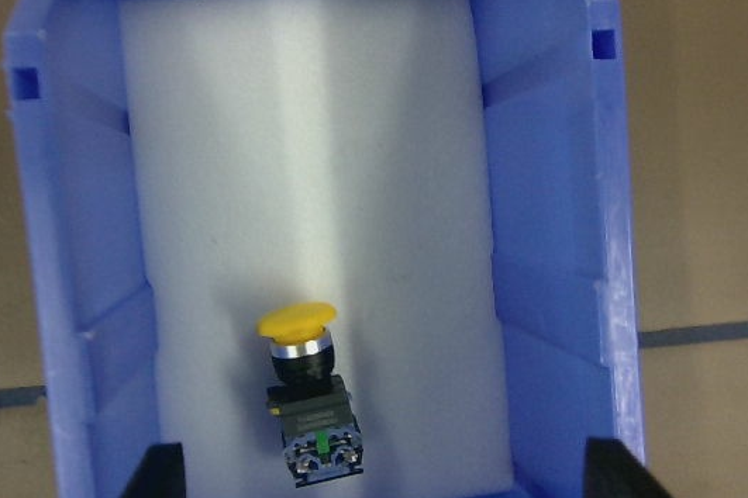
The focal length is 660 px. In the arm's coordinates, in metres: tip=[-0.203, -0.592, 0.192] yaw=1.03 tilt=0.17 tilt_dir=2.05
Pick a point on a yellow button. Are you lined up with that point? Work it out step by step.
Yellow button: at (309, 396)
Spot straight below the gripper: (332, 357)
Offset right in the image ≈ -0.010 m
Offset up in the image ≈ -0.018 m
Image right, in the arm's axes = (cos(yaw), sin(yaw)) = (cos(1.03), sin(1.03)) = (0.515, 0.857)
Image up, in the arm's axes = (-sin(yaw), cos(yaw)) = (-0.857, 0.515)
Move = offset right × image right + offset up × image up = -0.010 × (0.515, 0.857) + (-0.018) × (-0.857, 0.515) = (0.010, -0.018) m
Target = tip + move = (-0.203, -0.592) + (0.010, -0.018) = (-0.193, -0.610) m
Length of the move = √(0.010² + (-0.018)²) = 0.021 m
Lined up (within 0.02 m)? 0.021 ≥ 0.02, so no
